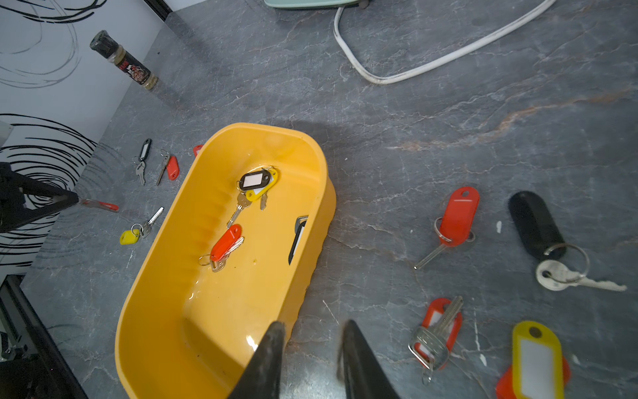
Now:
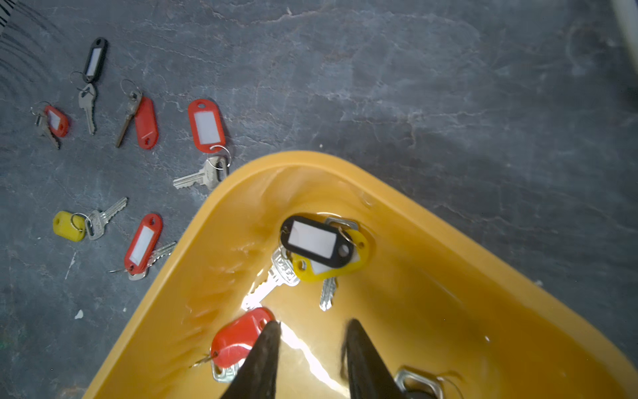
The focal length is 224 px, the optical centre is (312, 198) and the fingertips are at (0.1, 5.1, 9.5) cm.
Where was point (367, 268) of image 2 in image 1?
[278, 183]
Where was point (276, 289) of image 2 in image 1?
[241, 212]
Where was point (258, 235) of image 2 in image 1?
[228, 187]
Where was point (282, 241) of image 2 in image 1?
[240, 187]
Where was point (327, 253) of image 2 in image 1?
[259, 182]
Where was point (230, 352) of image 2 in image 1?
[219, 252]
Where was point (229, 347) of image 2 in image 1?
[219, 250]
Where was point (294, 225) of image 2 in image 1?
[245, 178]
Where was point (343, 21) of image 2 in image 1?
[259, 93]
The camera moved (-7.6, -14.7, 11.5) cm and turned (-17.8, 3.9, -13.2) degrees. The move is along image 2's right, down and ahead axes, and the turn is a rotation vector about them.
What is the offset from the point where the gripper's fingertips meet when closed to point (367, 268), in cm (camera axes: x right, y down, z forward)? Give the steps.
Same point in image 1: (278, 183)
Lens distortion: small
With the camera's turn undone = (278, 183) rotated by (17.8, -3.9, 13.2) degrees = (272, 99)
Disparity in y = 99 - 268 = -169 px
Pixels from centre = 99 - 198 = -99 px
Depth = (focal length × move down - pixels from centre × move ahead) / disparity = (224 × (-14.7) - (-99) × 11.5) / (-169) = (-3292.8 - (-1138.5)) / (-169) = -2154.3 / (-169) = 12.7 cm
Right of the camera ≈ 3.1 cm
Down from the camera ≈ 3.7 cm
Offset = (right, down, depth) - fingertips = (3.1, 3.7, 12.7) - (0.1, 5.1, 9.5) = (3.0, -1.4, 3.2) cm
If I closed now, would that point be between the fingertips? no
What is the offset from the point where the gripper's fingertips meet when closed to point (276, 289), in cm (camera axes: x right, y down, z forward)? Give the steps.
Same point in image 1: (241, 212)
Lens distortion: small
With the camera's turn undone = (241, 212) rotated by (17.8, -3.9, 13.2) degrees = (227, 121)
Disparity in y = 121 - 289 = -168 px
Pixels from centre = 121 - 198 = -77 px
Depth = (focal length × move down - pixels from centre × move ahead) / disparity = (224 × (-14.7) - (-77) × 11.5) / (-168) = (-3292.8 - (-885.5)) / (-168) = -2407.3 / (-168) = 14.3 cm
Right of the camera ≈ -2.3 cm
Down from the camera ≈ 5.5 cm
Offset = (right, down, depth) - fingertips = (-2.3, 5.5, 14.3) - (0.1, 5.1, 9.5) = (-2.4, 0.4, 4.8) cm
If I closed now, would that point be between the fingertips? no
